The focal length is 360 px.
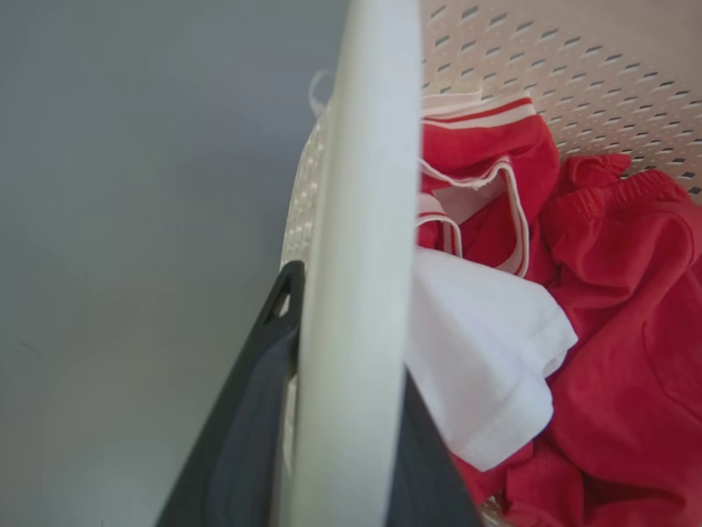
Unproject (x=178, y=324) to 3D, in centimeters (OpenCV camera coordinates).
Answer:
(-10.6, 3.8, 21.0)

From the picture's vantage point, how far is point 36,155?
0.176 meters

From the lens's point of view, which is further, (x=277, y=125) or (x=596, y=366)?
(x=277, y=125)

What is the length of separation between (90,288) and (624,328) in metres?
0.274

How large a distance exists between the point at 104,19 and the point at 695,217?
329mm

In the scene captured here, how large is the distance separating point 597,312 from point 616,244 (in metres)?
0.033

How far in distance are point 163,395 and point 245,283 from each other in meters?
0.084

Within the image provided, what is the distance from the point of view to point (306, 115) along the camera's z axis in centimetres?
24.4

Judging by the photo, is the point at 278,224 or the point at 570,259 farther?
the point at 278,224

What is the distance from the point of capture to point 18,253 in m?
0.173

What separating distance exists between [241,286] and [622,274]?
19.9 centimetres

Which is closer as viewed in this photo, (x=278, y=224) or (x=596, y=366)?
(x=596, y=366)

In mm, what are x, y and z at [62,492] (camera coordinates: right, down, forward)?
(-164, 132, 181)

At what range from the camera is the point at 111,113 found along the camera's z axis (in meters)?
0.192

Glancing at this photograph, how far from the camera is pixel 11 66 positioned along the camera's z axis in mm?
169

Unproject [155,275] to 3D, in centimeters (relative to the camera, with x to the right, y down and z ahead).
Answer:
(-11.9, 0.7, 20.4)

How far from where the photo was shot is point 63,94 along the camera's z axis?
0.181m

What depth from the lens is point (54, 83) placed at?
0.179 meters

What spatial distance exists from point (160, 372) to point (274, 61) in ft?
0.713

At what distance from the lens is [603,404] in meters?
0.170

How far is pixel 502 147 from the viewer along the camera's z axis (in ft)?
0.535
